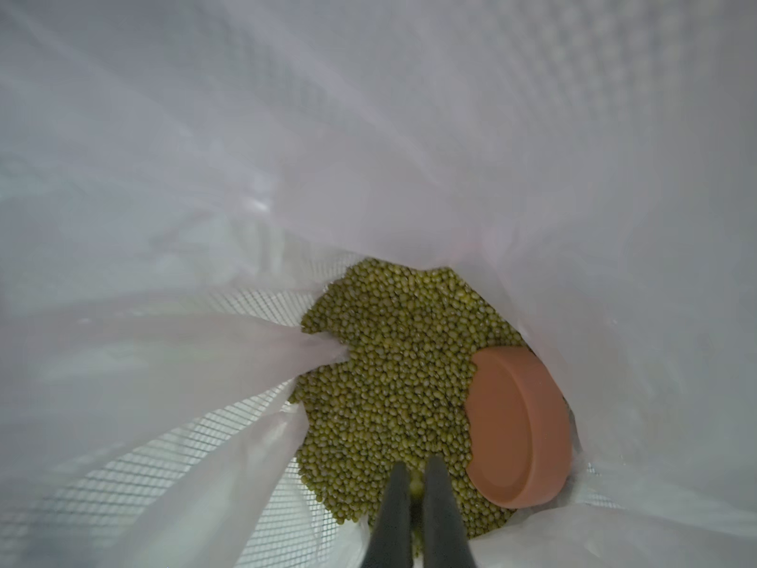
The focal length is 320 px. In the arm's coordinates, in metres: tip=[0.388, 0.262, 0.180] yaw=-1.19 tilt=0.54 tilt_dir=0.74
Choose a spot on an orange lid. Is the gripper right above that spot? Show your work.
Orange lid: pixel (522, 439)
Where the gripper would land: (435, 394)
Offset right in the picture ≈ 0.046 m
Offset up in the picture ≈ -0.014 m
Picture right, in the arm's axes = (cos(yaw), sin(yaw)) = (cos(-1.19), sin(-1.19)) = (0.372, -0.928)
Picture up, in the arm's axes = (-sin(yaw), cos(yaw)) = (0.928, 0.372)
Move = offset right * picture right + offset up * picture up = 0.046 * (0.372, -0.928) + (-0.014) * (0.928, 0.372) = (0.004, -0.048) m
Goal = tip + move = (0.388, 0.262) + (0.004, -0.048) = (0.392, 0.214) m
Length of the move = sqrt(0.004^2 + (-0.048)^2) = 0.048 m
Lined up (within 0.02 m)? 0.048 >= 0.02, so no
